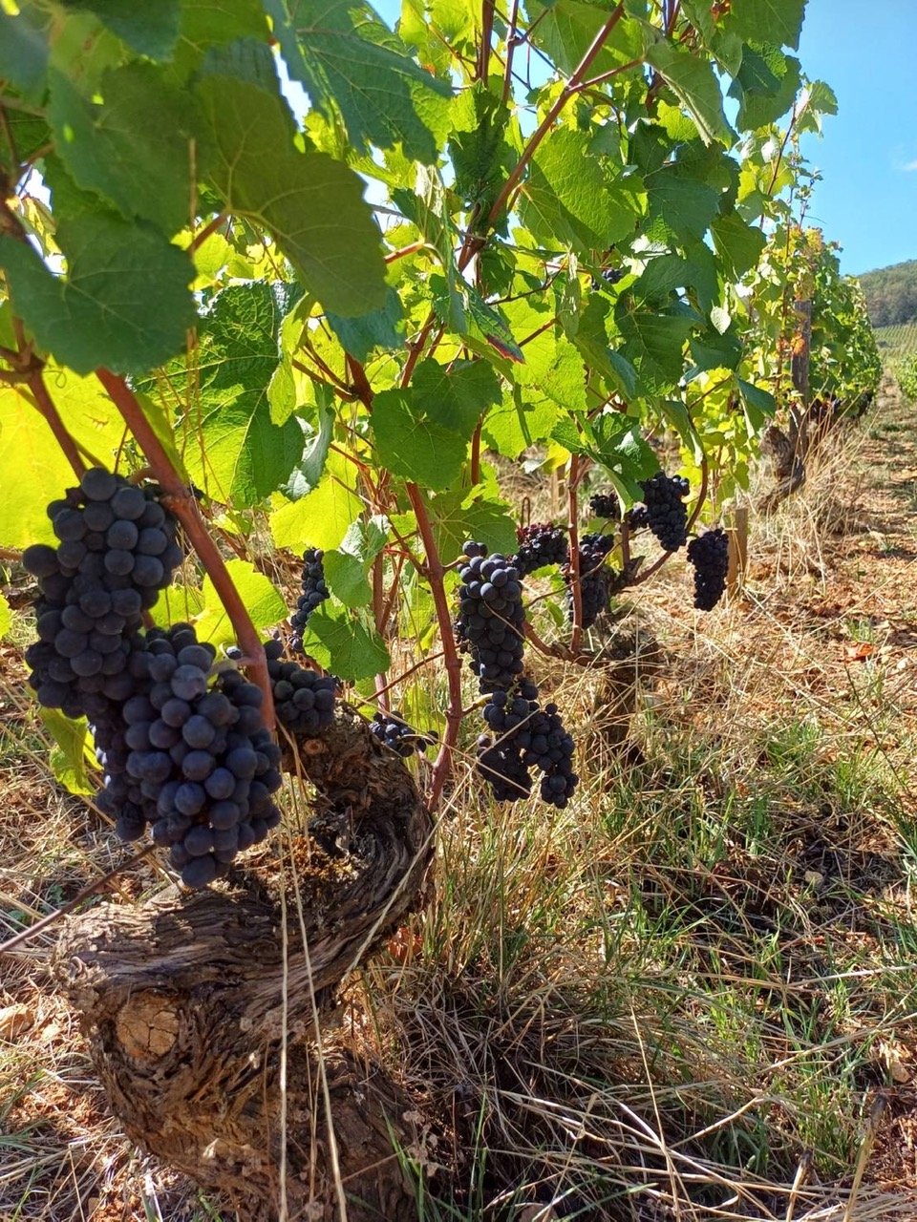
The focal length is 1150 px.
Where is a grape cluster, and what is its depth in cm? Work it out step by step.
Location: (200, 755)
Edge pixels: (175, 626), (222, 875)
Apparent span = sqrt((222 - 175)^2 + (875 - 626)^2) = 253 px
Actual span ≈ 10.4 cm
Distance = focal length * actual span / apparent span = 1150 * 10.4 / 253 = 47.3 cm
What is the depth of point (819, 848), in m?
1.282
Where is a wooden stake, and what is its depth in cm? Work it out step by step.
Location: (737, 551)
Edge pixels: (734, 597), (742, 506)
Apparent span = sqrt((742 - 734)^2 + (597 - 506)^2) = 91 px
Actual span ≈ 16.0 cm
Distance = focal length * actual span / apparent span = 1150 * 16.0 / 91 = 202.2 cm
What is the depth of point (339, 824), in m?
0.694
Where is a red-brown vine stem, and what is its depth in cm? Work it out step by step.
Location: (193, 531)
Edge pixels: (108, 369), (271, 731)
Apparent span = sqrt((271 - 108)^2 + (731 - 369)^2) = 397 px
Actual span ≈ 16.9 cm
Distance = focal length * actual span / apparent span = 1150 * 16.9 / 397 = 49.0 cm
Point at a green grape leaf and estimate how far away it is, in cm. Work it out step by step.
Location: (290, 186)
Edge pixels: (206, 61), (373, 308)
Apparent span = sqrt((373 - 206)^2 + (308 - 61)^2) = 298 px
Actual span ≈ 11.6 cm
Distance = focal length * actual span / apparent span = 1150 * 11.6 / 298 = 44.8 cm
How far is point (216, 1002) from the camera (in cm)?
59.6
